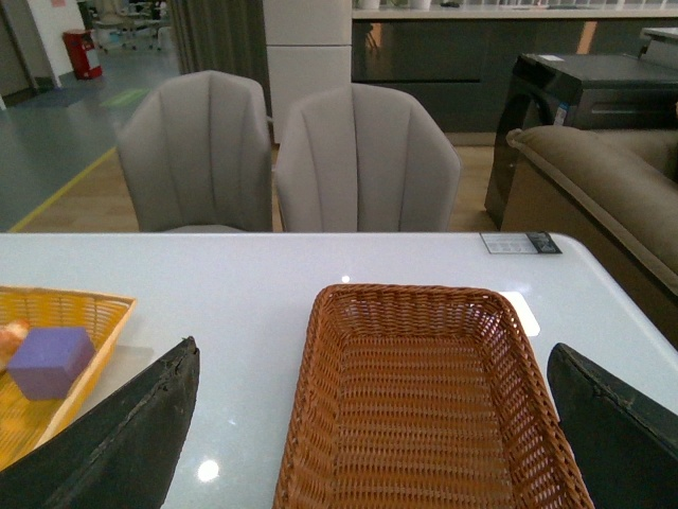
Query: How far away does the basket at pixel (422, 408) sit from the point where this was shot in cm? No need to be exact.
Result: The camera is 48 cm from the basket at pixel (422, 408).
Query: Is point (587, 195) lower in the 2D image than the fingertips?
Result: No.
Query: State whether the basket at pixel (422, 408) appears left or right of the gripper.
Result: I'd say right.
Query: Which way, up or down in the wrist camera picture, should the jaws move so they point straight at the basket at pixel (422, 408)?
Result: In the picture, down.
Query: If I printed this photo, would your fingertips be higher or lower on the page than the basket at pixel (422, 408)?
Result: The fingertips are higher in the photo.
